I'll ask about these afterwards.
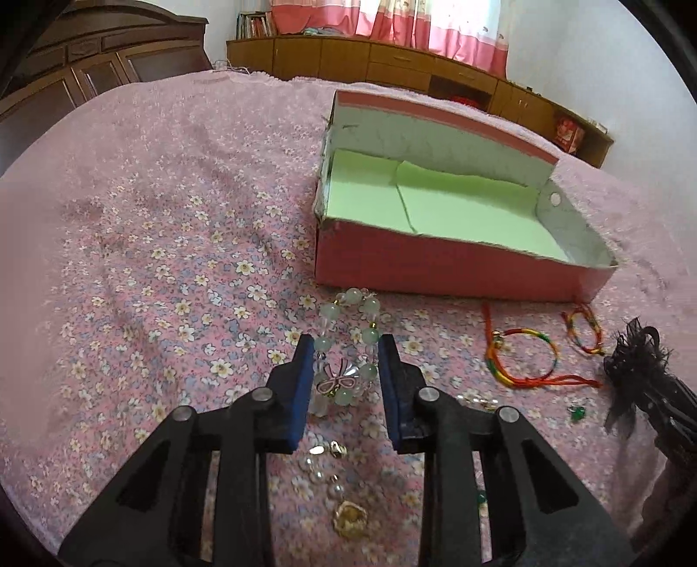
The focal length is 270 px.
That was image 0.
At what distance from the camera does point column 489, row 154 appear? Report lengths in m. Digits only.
0.236
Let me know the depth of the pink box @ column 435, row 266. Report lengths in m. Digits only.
0.139
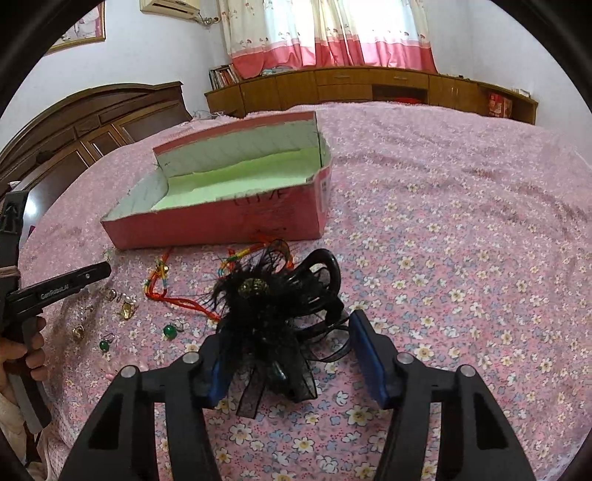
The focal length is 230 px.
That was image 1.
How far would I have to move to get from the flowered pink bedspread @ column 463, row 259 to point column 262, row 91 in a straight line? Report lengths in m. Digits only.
2.272
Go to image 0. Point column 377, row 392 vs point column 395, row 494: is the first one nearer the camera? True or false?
false
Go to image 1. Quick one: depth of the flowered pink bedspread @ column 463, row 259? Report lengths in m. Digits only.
0.136
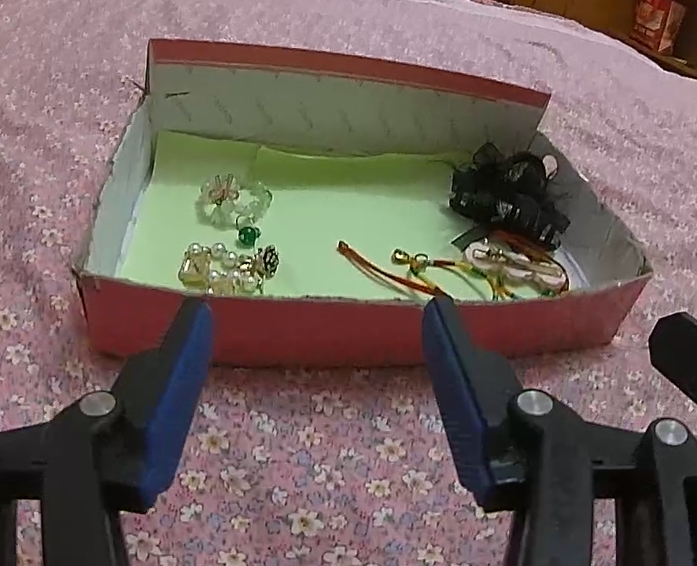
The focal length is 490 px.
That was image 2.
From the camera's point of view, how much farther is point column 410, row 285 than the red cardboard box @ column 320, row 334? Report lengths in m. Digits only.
0.065
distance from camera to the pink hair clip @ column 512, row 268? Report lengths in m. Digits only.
0.266
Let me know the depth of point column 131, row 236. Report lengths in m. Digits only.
0.233
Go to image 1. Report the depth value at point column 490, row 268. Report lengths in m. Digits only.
0.125
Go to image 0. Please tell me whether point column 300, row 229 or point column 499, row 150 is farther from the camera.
point column 499, row 150
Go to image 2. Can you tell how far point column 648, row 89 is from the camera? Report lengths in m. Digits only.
0.523
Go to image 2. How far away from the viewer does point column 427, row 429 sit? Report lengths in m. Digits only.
0.192
